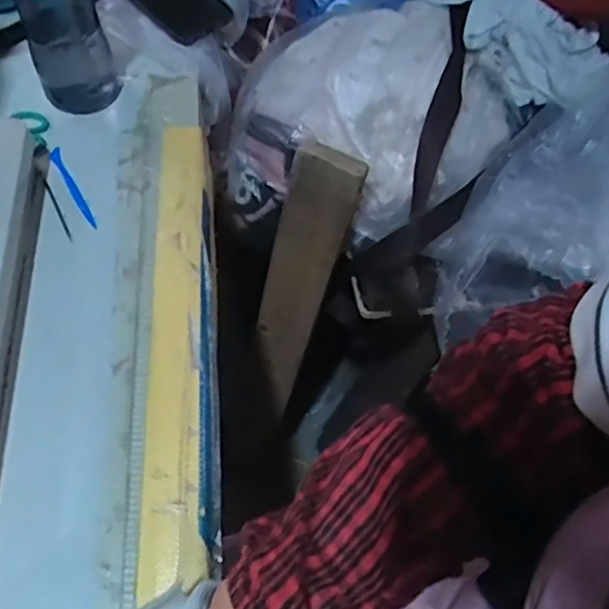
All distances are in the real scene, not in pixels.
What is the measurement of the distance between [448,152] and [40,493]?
0.518 m

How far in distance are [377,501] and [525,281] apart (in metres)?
0.491

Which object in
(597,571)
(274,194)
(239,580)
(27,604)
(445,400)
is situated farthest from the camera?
(274,194)

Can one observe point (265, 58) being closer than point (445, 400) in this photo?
No

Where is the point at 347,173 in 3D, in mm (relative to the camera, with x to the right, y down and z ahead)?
(43, -133, 629)

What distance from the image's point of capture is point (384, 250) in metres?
0.711

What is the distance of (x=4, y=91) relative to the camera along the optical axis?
0.597 m

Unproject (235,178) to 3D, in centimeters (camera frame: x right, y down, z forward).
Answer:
(-8.2, -15.0, 73.9)

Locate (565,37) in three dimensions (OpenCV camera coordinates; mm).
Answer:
(294, -301, 703)

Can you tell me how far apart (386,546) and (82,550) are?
0.745 feet

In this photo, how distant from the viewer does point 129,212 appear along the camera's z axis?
0.554 meters

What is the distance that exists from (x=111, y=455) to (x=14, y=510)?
0.072m

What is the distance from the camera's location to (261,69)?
0.754 m

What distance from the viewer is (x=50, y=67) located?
57.9 centimetres

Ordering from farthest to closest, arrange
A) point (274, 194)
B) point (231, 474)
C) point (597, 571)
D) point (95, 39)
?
point (231, 474)
point (274, 194)
point (95, 39)
point (597, 571)

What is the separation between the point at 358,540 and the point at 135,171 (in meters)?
0.405

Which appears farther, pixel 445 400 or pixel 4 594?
pixel 4 594

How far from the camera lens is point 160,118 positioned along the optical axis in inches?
24.12

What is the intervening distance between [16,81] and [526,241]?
1.767ft

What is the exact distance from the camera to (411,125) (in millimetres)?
678

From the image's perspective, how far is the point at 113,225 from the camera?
548 millimetres

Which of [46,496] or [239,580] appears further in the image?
[46,496]

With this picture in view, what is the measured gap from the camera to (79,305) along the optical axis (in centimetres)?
51.2
